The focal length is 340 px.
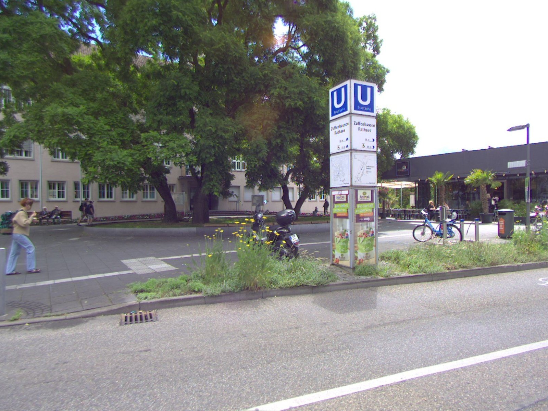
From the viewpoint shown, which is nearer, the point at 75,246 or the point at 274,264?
the point at 274,264

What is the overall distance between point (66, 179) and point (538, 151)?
3341 cm

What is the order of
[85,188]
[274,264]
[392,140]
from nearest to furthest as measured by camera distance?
[274,264] → [392,140] → [85,188]

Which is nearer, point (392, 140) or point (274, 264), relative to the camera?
point (274, 264)

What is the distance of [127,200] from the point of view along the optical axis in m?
30.5

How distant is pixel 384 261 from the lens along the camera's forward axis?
8.19 meters

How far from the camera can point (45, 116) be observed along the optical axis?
10.0 metres

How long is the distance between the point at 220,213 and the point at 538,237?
23999 mm

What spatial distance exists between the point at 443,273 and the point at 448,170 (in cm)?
1781

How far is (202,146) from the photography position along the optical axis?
11251 millimetres

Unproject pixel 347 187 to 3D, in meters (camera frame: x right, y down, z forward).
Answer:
(1.58, -0.38, 7.43)

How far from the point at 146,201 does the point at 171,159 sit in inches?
881

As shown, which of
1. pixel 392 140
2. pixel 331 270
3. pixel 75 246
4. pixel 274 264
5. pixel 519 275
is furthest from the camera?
pixel 392 140

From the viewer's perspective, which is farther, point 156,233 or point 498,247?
point 156,233

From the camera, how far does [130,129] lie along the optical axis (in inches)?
473

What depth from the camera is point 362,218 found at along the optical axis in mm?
7582

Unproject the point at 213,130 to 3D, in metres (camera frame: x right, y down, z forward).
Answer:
(-2.08, -2.47, 11.52)

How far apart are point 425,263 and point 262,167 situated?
7.31 metres

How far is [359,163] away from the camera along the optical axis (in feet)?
24.6

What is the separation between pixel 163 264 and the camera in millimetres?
7872

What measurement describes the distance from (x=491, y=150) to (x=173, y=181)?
26.1m

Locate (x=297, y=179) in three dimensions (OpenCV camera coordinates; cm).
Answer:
(116, -127, 1721)

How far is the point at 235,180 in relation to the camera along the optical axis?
122ft
